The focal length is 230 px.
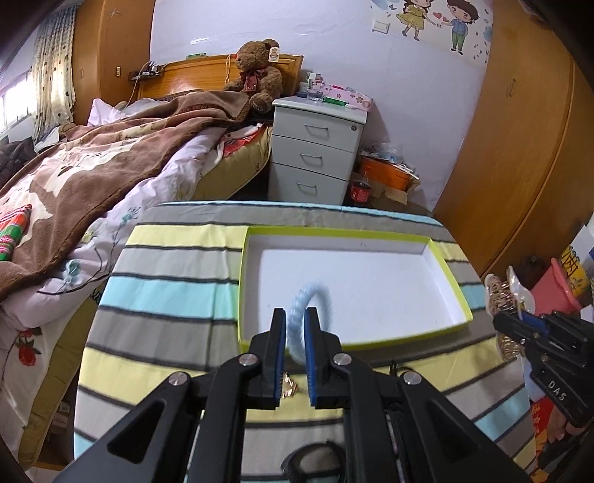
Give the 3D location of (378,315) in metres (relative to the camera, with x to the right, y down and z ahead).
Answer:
(0.098, 0.069, 0.245)

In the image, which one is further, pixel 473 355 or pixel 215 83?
pixel 215 83

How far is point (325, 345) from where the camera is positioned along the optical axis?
0.287ft

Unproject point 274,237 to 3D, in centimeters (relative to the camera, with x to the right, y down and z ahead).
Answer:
(-2.4, -2.3, 28.9)

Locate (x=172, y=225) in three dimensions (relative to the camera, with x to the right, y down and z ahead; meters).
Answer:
(-0.183, -0.046, 0.308)

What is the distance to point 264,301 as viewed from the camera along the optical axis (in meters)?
0.24

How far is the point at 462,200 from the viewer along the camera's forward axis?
36.61 inches

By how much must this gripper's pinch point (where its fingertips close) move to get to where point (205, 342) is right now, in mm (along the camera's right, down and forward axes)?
(-86, 49, 69)

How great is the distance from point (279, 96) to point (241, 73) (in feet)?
0.86

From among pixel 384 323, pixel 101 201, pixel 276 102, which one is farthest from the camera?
pixel 276 102

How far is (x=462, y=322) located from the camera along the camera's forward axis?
210 mm

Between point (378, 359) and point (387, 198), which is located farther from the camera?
point (387, 198)

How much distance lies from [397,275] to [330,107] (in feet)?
2.83

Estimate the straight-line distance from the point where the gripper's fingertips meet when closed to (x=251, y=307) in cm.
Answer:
11.1

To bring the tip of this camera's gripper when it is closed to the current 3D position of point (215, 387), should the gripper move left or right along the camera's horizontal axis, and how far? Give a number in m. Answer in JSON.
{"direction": "left", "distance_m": 0.023}

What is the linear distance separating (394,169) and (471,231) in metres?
0.52

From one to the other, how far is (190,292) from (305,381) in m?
0.15

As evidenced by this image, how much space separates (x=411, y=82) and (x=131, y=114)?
164.9 cm

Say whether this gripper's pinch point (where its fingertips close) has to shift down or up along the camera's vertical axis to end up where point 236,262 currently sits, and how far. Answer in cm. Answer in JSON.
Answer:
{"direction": "up", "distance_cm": 2.7}

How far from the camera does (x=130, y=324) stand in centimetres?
19.3

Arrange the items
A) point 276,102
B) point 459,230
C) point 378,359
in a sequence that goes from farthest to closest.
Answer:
point 459,230 > point 276,102 > point 378,359

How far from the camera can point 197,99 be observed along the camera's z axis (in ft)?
2.68

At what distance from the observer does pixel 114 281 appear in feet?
0.73

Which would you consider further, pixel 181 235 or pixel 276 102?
pixel 276 102

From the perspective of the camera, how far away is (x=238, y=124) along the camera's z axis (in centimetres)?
88.1

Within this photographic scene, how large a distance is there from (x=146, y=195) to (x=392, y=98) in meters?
1.31

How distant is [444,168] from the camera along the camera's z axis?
3.737 feet
